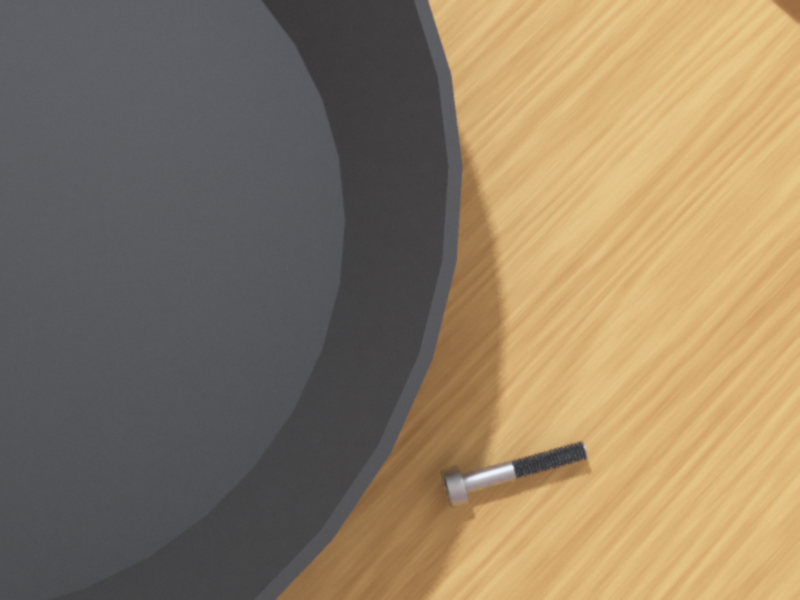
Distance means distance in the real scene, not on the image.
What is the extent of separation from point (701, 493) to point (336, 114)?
0.419 feet

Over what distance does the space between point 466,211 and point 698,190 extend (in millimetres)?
59

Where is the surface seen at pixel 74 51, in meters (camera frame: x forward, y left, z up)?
(0.294, 0.083, 0.063)

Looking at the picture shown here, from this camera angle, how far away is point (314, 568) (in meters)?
0.272

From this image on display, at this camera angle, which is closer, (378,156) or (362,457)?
(362,457)

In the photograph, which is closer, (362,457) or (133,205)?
(362,457)

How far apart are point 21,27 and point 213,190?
6.7 centimetres

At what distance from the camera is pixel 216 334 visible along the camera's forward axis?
0.279 m

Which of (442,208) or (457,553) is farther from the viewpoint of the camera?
(457,553)

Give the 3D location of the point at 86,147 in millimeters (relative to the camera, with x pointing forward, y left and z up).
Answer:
(289, 78, 38)

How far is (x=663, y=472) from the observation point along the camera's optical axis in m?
0.277

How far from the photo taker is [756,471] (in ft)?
0.907

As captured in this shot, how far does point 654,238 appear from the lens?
288 mm

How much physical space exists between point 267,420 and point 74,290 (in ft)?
0.188

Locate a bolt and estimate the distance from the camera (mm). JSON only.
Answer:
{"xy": [507, 471], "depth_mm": 270}

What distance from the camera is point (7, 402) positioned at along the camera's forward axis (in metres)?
0.276

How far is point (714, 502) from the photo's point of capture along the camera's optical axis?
0.275m

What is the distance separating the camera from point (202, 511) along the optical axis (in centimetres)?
27.1
